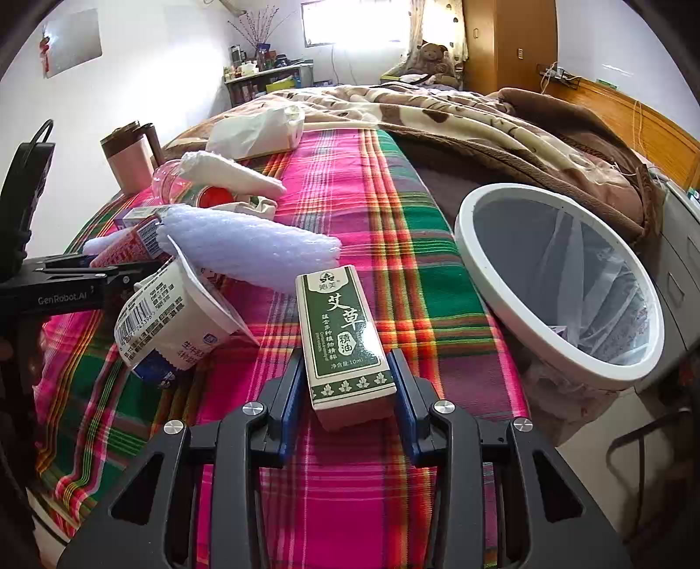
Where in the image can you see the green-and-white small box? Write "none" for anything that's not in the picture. (x=341, y=333)
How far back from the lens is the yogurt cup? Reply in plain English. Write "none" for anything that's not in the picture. 10.4cm, roughly.
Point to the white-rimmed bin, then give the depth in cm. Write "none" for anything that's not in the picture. (x=465, y=232), 18.2cm
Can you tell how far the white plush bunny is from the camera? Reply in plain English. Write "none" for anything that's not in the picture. none
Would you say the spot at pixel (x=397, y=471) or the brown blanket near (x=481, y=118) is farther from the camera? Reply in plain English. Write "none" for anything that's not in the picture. The brown blanket near (x=481, y=118) lies farther out.
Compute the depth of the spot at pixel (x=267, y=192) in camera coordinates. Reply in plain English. That's 23.0cm.
